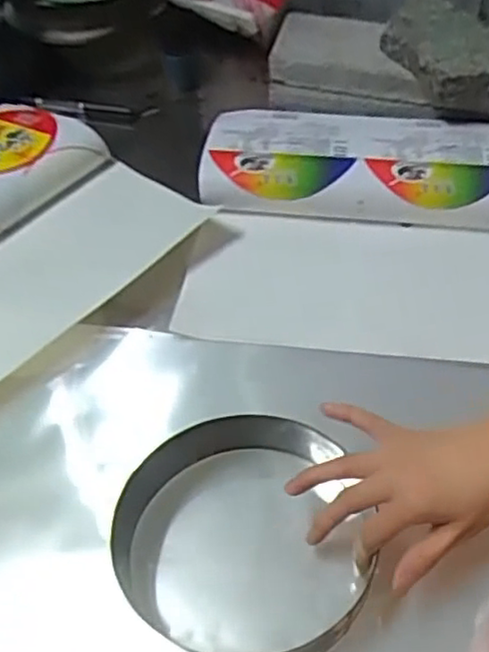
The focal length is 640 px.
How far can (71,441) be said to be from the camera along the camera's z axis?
56.0cm

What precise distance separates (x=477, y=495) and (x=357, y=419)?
107mm

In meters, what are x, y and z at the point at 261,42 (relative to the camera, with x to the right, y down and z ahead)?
(0.033, -0.346, 0.927)

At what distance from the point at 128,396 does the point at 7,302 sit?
16.7 cm

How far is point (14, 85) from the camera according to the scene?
906 mm

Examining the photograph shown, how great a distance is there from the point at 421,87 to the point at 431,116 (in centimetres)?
3.2

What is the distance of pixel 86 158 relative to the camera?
762 millimetres

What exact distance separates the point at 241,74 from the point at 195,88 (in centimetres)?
6.5

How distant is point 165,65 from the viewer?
0.876 metres

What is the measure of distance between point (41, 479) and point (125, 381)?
0.356 ft

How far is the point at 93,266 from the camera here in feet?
2.290

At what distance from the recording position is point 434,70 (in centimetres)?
72.6

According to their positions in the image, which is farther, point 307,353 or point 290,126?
point 290,126

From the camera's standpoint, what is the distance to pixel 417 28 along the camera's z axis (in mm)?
775

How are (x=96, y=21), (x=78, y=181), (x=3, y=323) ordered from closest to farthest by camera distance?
(x=3, y=323) < (x=78, y=181) < (x=96, y=21)

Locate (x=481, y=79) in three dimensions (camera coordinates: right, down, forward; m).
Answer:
(0.253, -0.250, 0.713)

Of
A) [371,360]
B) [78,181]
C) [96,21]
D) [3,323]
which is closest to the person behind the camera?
[371,360]

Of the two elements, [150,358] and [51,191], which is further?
[51,191]

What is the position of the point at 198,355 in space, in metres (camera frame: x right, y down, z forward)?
(-0.037, 0.032, 0.592)

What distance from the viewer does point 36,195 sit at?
0.723 meters

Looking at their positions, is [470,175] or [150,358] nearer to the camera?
[150,358]

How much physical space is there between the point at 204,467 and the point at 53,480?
0.130 metres

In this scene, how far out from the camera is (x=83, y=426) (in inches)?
22.38
